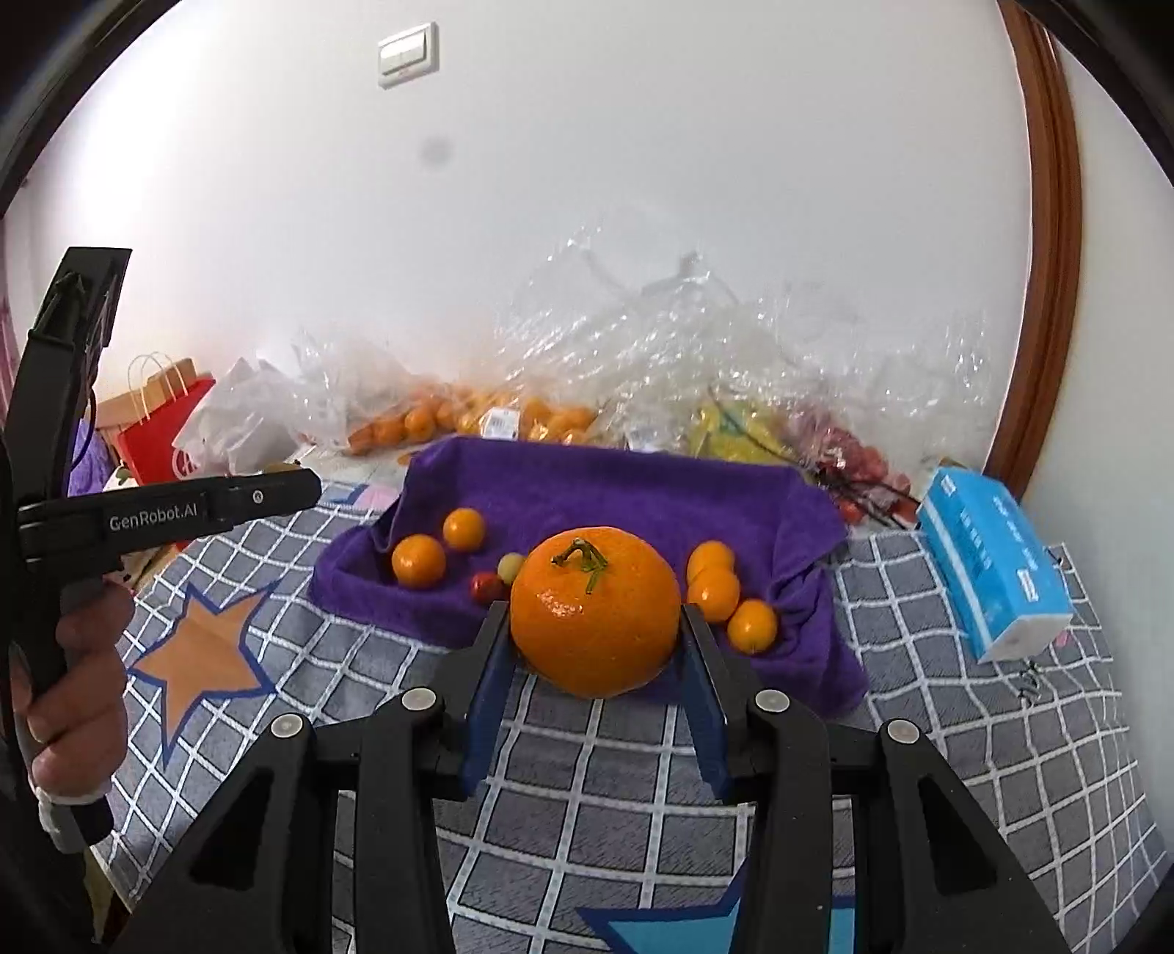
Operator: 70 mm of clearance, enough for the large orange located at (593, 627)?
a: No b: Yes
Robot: b
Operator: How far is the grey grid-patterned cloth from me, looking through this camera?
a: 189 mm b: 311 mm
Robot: a
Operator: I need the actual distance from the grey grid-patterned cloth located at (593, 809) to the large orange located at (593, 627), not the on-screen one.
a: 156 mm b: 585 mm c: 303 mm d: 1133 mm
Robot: a
